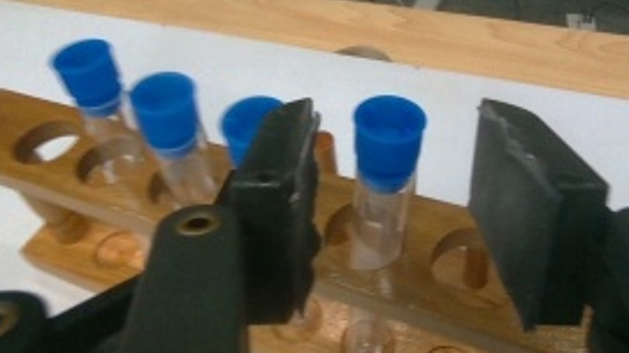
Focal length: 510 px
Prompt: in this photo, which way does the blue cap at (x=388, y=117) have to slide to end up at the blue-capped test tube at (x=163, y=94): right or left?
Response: left

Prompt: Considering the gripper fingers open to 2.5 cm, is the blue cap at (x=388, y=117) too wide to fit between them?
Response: No.

